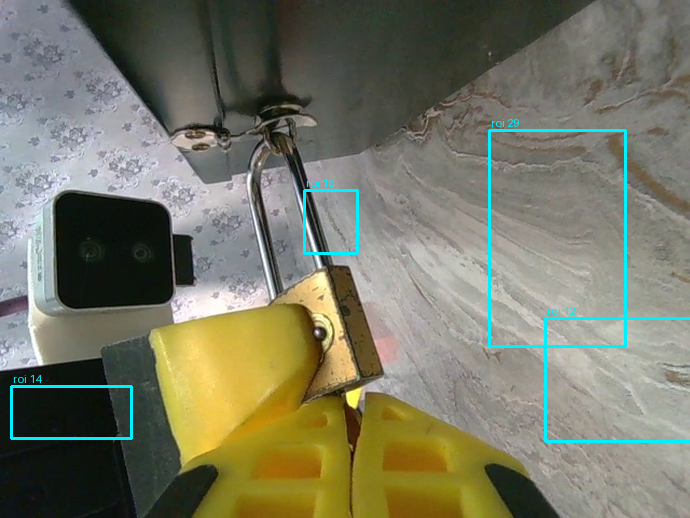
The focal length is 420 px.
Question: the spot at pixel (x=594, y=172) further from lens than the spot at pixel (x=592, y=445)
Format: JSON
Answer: {"result": false}

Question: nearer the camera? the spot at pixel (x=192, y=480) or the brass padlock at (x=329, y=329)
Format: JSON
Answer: {"result": "spot at pixel (x=192, y=480)"}

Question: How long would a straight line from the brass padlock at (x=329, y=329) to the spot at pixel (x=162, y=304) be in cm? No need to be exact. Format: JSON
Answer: {"result_cm": 10}

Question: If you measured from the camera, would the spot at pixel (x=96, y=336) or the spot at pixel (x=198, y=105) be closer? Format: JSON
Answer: {"result": "spot at pixel (x=198, y=105)"}

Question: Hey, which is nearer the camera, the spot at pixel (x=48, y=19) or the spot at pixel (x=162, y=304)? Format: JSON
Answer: {"result": "spot at pixel (x=162, y=304)"}

